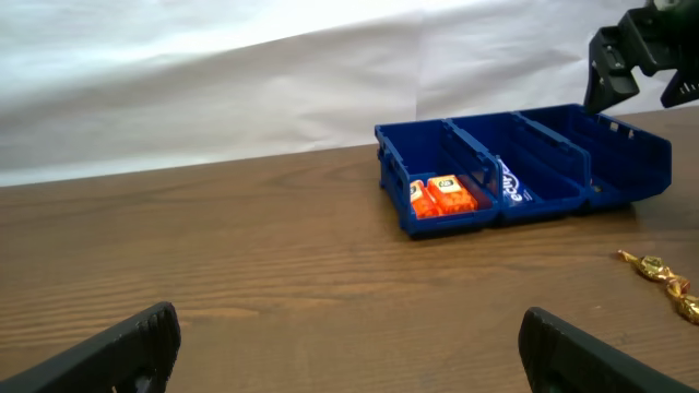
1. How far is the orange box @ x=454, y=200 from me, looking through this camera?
39.8 centimeters
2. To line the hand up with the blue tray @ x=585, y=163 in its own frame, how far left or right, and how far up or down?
Right by 24.3 centimeters and down by 6.2 centimeters
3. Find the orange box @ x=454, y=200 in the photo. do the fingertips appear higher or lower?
Lower
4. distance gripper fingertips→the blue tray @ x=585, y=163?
39.1 centimeters
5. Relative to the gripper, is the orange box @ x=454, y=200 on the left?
No
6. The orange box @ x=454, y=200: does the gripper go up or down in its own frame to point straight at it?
Down
